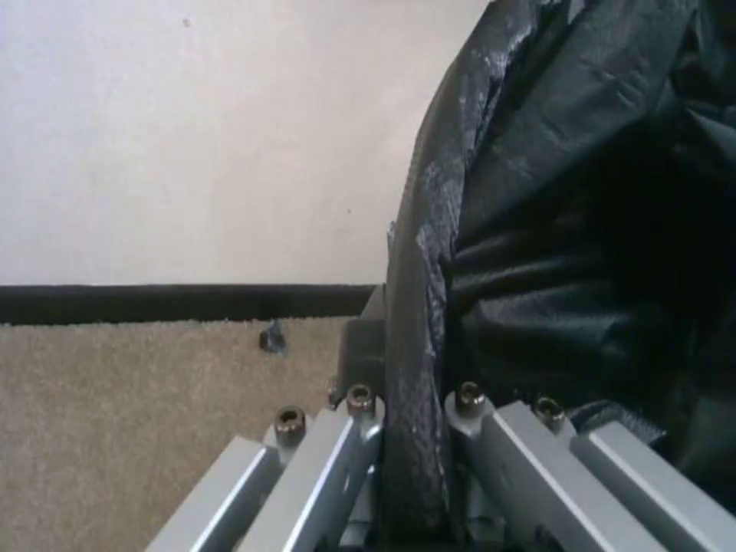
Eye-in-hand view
From the look of it, point column 152, row 181 is 16.8 inches from the camera.
Of the two, point column 317, row 285 and point column 226, row 178, the farther is point column 317, row 285.
Of point column 254, row 138 and point column 96, row 314, the more distant from the viewpoint is point column 96, row 314.
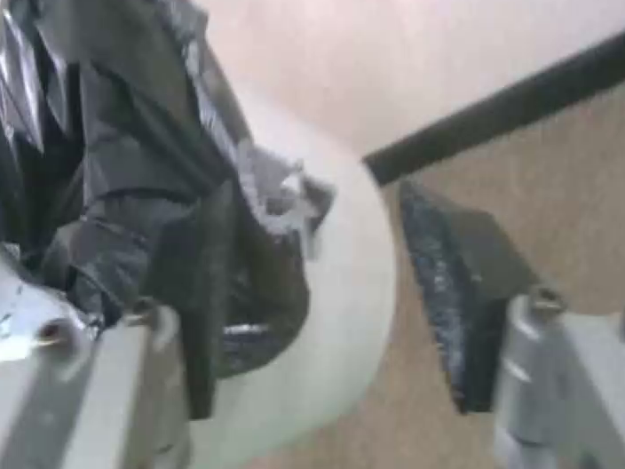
From the look of it, point column 340, row 27 is 20.5 inches from the camera.
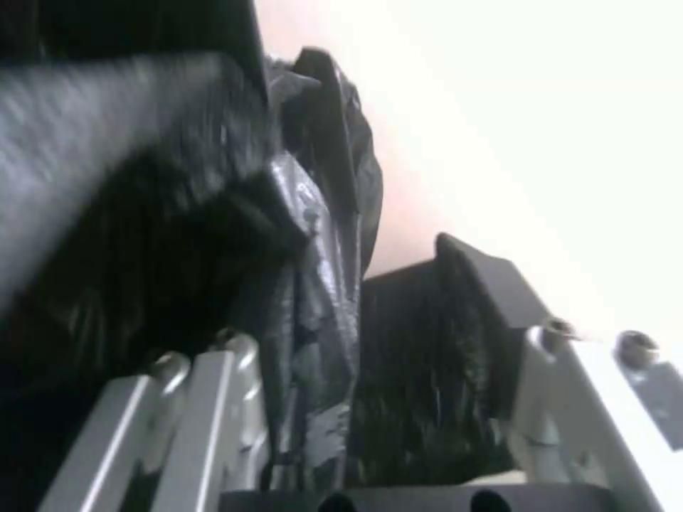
From the look of it, point column 639, row 287 is 16.8 inches from the camera.
